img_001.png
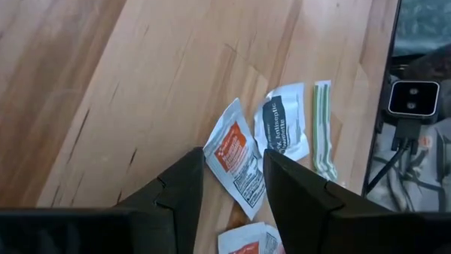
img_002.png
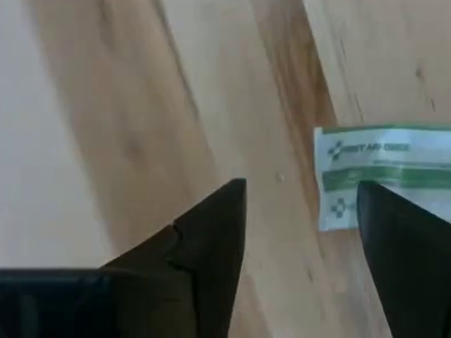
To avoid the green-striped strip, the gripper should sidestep left.
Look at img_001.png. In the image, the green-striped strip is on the right.
